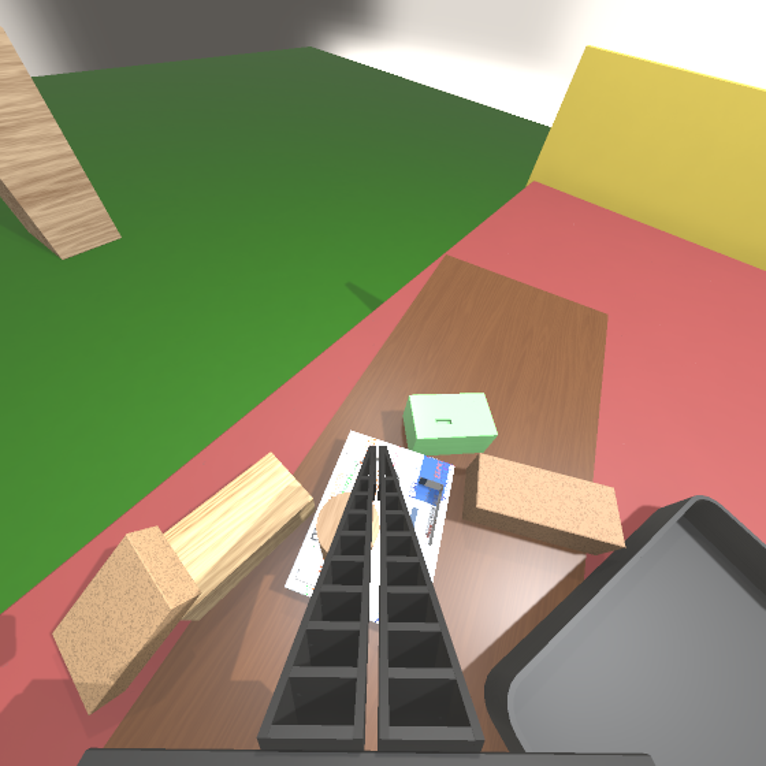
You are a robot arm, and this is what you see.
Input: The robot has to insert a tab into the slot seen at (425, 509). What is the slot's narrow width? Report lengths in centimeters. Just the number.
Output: 2.1
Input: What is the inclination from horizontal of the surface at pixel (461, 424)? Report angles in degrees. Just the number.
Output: 0
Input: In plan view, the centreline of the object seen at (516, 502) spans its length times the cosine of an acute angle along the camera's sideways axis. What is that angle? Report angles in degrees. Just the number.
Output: 13
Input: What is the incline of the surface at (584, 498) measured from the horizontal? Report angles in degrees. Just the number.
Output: 0
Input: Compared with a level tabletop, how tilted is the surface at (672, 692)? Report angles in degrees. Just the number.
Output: 0
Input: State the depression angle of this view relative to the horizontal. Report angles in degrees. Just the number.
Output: 54
